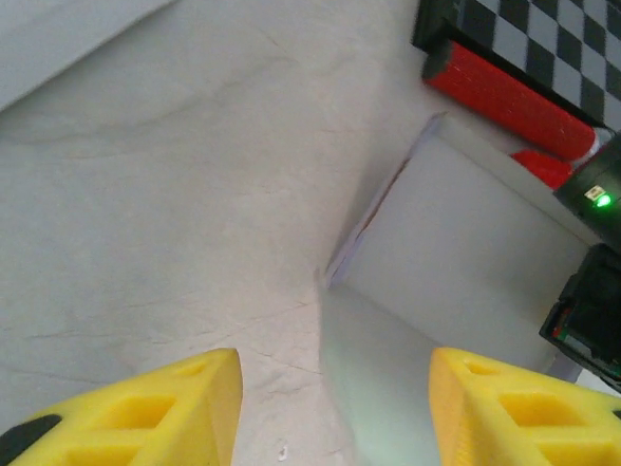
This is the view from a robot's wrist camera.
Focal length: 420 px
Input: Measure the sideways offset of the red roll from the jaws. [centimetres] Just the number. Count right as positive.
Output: 15.6
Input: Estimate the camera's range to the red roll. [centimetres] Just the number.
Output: 36.6
